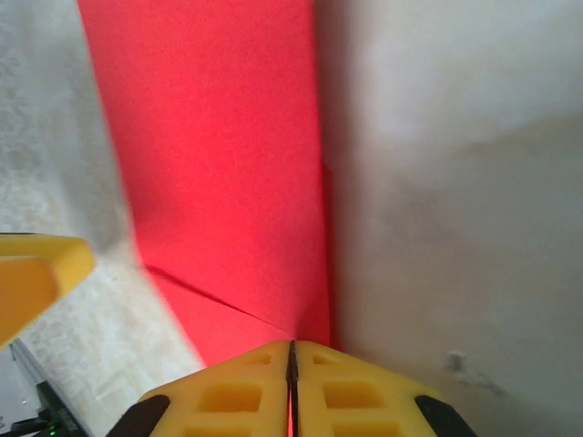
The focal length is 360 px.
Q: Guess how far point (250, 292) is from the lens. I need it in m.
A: Close to 0.105 metres.
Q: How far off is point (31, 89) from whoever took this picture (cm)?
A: I'd estimate 21.9 centimetres.
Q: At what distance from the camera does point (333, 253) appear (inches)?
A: Roughly 3.5 inches from the viewpoint.
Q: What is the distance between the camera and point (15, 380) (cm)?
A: 58.8 centimetres.
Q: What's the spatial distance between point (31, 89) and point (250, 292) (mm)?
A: I'd say 214 millimetres.
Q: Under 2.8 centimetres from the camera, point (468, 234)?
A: no
